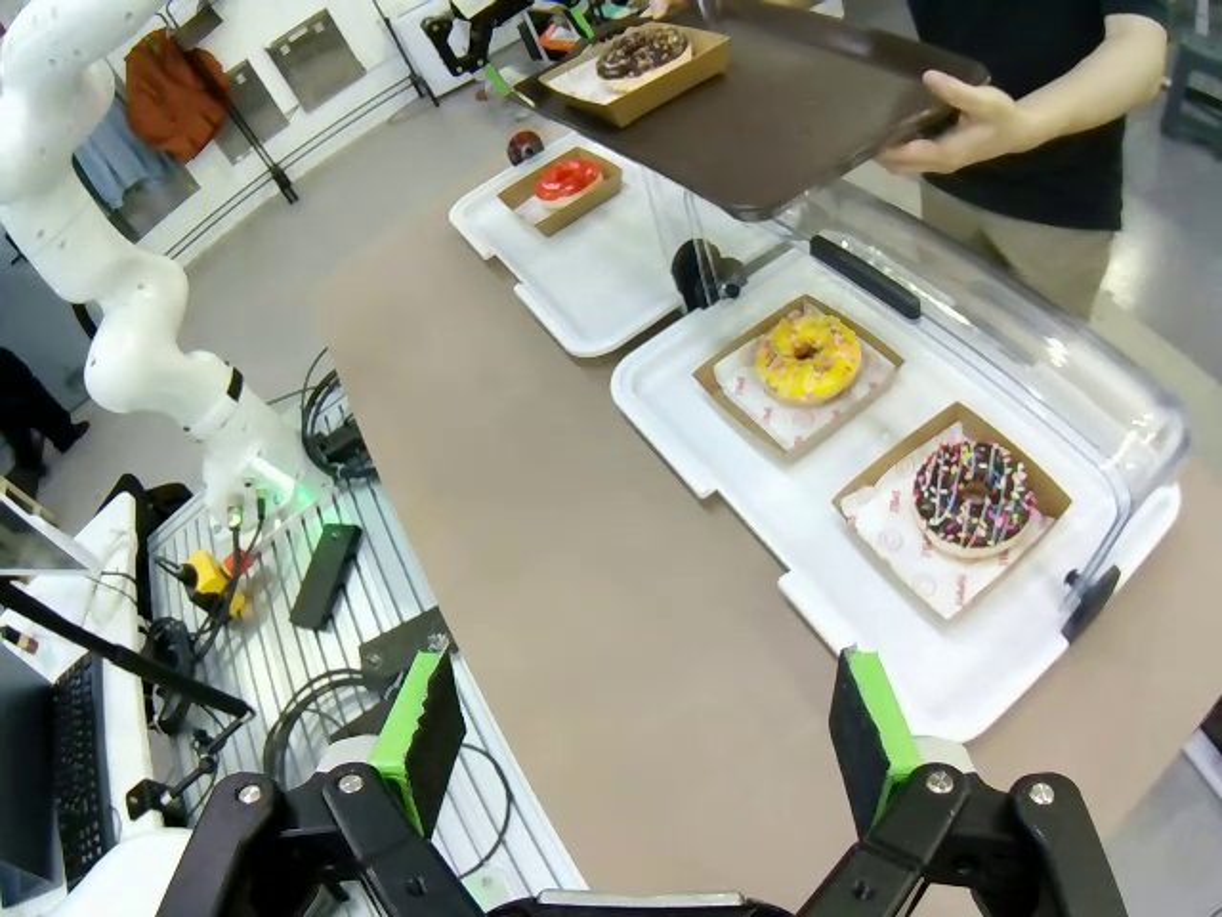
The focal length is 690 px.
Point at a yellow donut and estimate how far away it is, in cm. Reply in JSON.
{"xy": [808, 358], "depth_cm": 59.0}
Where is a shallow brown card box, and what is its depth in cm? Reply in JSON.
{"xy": [707, 373], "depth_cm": 61.9}
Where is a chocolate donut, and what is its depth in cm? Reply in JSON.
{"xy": [974, 497], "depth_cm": 45.7}
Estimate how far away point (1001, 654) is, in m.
0.413
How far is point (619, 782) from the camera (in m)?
0.469
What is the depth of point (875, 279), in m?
0.389
